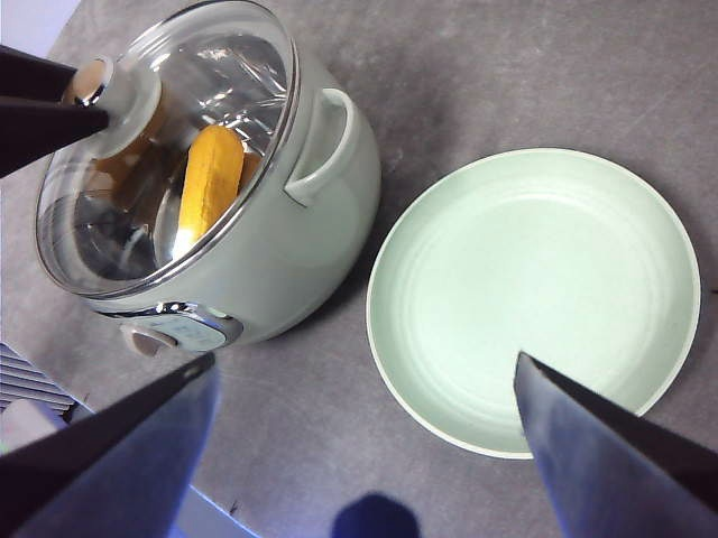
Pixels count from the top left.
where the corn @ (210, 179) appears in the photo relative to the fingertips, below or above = above
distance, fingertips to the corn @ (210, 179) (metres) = 0.31
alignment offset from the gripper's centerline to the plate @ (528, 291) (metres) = 0.11 to the right, 0.06 down
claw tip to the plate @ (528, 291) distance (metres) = 0.22
